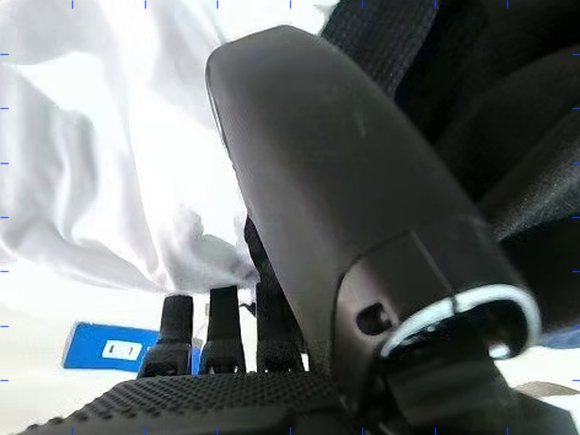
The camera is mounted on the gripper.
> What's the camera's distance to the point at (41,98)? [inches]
4.2
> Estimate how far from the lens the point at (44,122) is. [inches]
4.3
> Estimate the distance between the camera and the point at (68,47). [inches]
4.0
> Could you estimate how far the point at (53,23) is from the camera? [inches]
3.9
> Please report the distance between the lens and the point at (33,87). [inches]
4.1
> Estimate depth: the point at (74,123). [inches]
4.4
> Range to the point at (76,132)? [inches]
4.4
